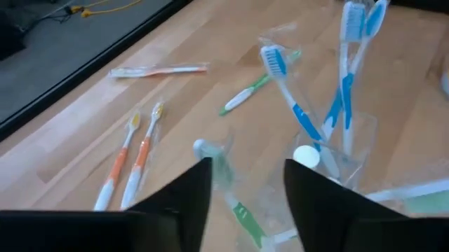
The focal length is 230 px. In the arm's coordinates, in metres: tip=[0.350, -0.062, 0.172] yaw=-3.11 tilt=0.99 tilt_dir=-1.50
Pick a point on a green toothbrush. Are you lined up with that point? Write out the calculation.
Green toothbrush: at (242, 96)
Spot straight below the gripper: (247, 241)
Offset right in the picture ~ 0.005 m (measured in the arm's xy plane; from this camera angle, the point appears left of the landing spot)
Offset up in the picture ~ 0.219 m
Picture right, in the arm's axes = (cos(yaw), sin(yaw)) = (cos(-3.11), sin(-3.11)) = (-1.000, -0.032)
Picture up, in the arm's axes = (-sin(yaw), cos(yaw)) = (0.032, -1.000)
Move = offset right * picture right + offset up * picture up = 0.005 * (-1.000, -0.032) + 0.219 * (0.032, -1.000) = (0.002, -0.219) m
New position = tip + move = (0.350, -0.062) + (0.002, -0.219) = (0.352, -0.281) m
Length of the move = sqrt(0.002**2 + (-0.219)**2) = 0.219 m
Lined up (within 0.02 m)? 0.219 >= 0.02, so no
